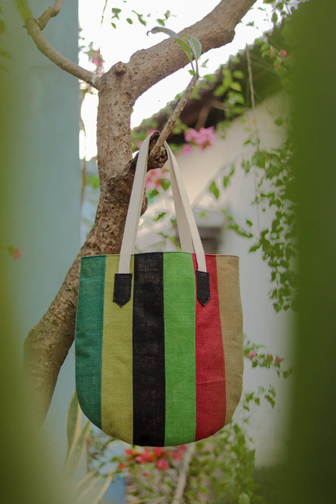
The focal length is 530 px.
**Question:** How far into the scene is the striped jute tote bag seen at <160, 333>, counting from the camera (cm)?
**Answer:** about 107.0cm

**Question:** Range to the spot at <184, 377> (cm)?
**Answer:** about 106.9cm

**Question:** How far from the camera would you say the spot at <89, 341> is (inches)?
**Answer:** about 42.7in

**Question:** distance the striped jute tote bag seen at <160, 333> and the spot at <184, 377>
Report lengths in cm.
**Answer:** about 9.9cm

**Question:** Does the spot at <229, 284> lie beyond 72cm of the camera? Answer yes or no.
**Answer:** yes

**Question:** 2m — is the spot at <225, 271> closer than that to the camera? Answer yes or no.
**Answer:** yes

